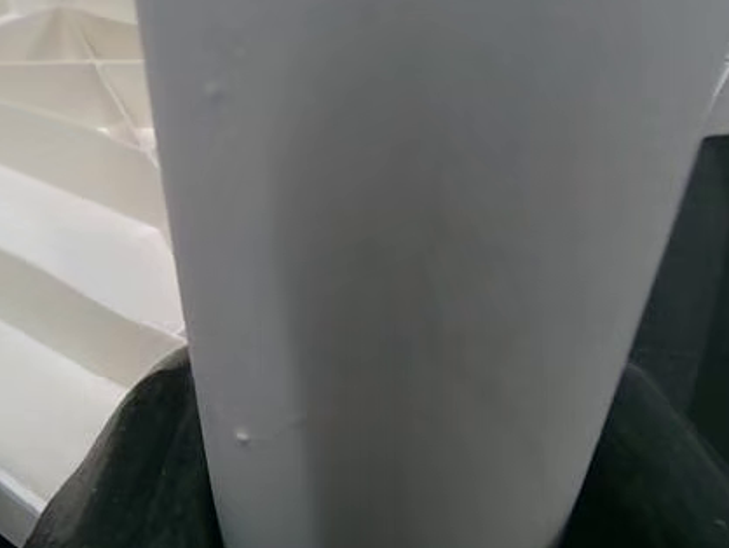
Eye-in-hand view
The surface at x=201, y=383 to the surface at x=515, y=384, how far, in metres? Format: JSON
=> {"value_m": 0.025}
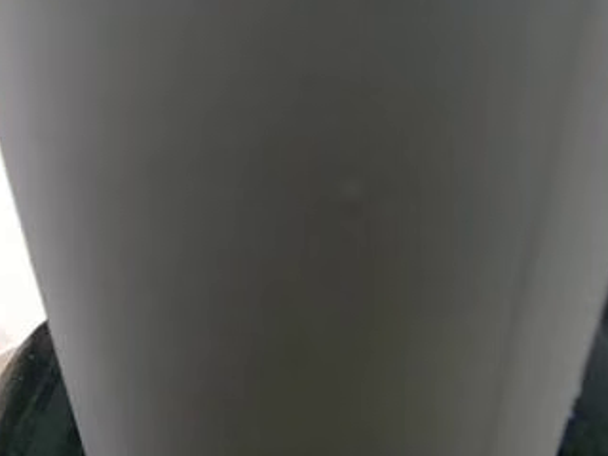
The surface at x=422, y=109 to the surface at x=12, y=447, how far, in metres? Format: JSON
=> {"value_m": 0.041}
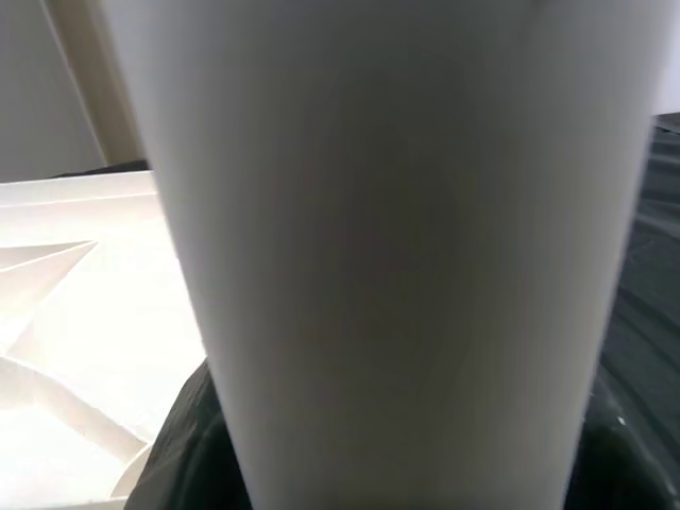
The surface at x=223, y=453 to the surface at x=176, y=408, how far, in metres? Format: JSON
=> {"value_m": 0.012}
